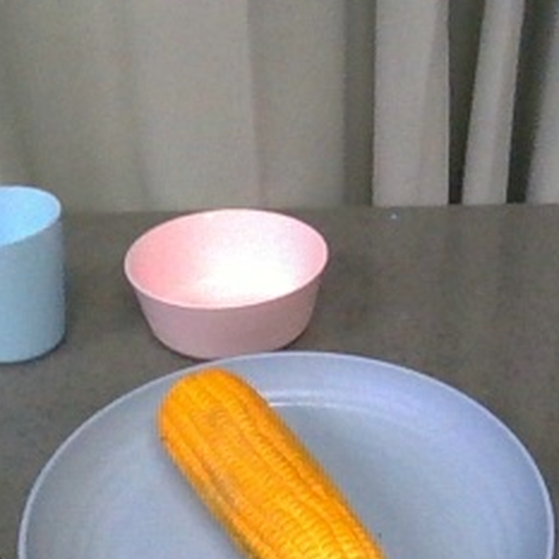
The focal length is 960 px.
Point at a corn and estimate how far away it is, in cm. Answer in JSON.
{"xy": [231, 445], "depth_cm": 41.0}
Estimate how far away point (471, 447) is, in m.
0.453
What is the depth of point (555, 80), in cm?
67.5
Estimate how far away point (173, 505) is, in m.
0.439
